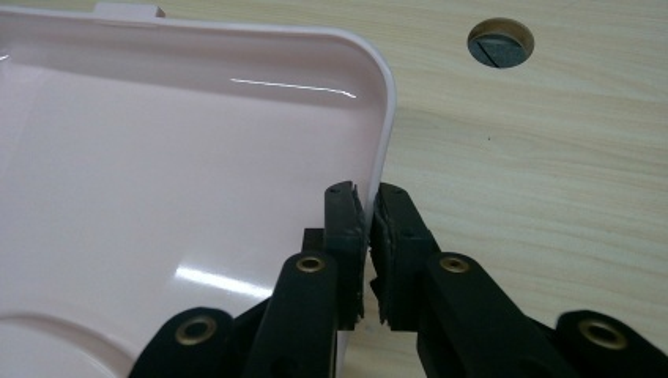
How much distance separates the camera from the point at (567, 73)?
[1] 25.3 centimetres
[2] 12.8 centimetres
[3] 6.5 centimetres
1
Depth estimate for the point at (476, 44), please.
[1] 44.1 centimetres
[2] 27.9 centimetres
2
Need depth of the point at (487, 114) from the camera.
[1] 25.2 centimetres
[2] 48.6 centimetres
1
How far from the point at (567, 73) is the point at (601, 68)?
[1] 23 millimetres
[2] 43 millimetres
1
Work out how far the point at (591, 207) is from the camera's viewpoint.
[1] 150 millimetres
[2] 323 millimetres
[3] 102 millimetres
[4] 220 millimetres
4
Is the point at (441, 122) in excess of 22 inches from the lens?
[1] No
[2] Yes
1
